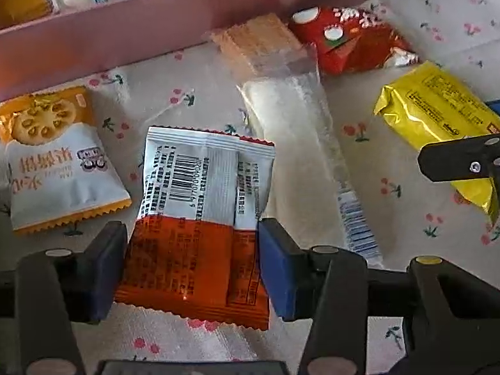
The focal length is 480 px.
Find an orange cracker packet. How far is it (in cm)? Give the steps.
Position in the image: (59, 159)
Edge pixels: (7, 169), (103, 146)
Size in pixels = √((103 − 7)² + (169 − 146)²) = 99 px
Real size ≈ 4.3 cm
Distance = focal length × real size ÷ size in pixels = 480 × 4.3 ÷ 99 = 20.8 cm
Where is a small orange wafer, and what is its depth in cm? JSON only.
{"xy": [254, 36], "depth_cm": 24.8}
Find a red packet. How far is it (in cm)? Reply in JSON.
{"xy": [347, 36], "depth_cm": 25.3}
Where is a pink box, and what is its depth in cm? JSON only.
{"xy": [169, 18], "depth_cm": 23.7}
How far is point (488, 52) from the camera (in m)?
0.290
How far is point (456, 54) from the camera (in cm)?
28.4
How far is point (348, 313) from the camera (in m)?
0.074
